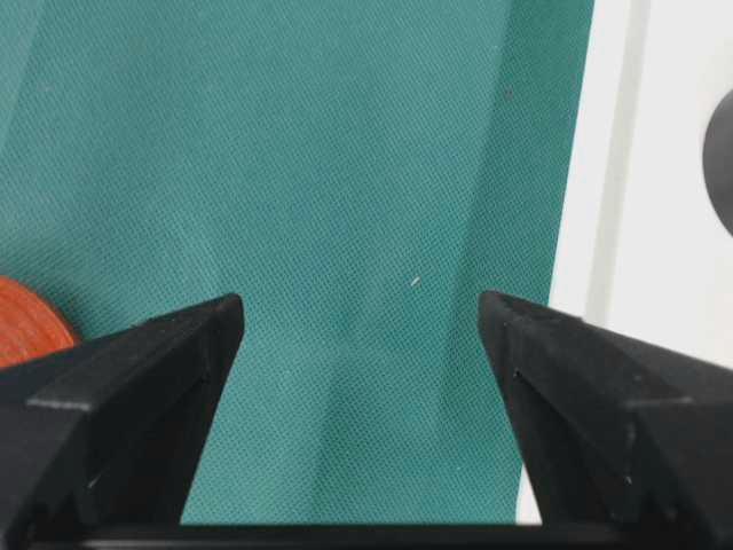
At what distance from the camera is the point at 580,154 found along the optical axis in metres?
0.207

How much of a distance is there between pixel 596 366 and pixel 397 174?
14.5 cm

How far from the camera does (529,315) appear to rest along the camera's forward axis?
129 millimetres

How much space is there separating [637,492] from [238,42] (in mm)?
187

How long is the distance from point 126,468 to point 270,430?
10.0 centimetres

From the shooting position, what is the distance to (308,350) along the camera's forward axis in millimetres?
226

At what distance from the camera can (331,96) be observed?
23.4 cm

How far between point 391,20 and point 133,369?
174mm

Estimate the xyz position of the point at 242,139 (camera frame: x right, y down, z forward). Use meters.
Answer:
(-0.036, -0.045, 0.226)

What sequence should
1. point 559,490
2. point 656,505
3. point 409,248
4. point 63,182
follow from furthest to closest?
point 409,248 → point 63,182 → point 559,490 → point 656,505

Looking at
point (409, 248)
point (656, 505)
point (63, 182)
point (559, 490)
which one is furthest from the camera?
point (409, 248)

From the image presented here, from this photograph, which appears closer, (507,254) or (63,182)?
(63,182)

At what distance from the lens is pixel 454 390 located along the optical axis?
23.6 centimetres

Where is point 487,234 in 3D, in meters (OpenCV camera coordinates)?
(0.041, -0.017, 0.243)

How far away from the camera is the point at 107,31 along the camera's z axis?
21.9 cm

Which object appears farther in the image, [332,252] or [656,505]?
[332,252]

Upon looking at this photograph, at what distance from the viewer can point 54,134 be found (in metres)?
0.213

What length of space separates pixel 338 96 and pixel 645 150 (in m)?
0.108

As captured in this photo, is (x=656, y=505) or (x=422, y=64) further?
(x=422, y=64)

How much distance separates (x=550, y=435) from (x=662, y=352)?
0.088ft

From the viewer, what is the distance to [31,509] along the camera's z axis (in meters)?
0.078

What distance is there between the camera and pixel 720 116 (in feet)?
0.847

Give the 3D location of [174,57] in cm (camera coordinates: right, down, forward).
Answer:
(-5.6, -6.8, 22.3)
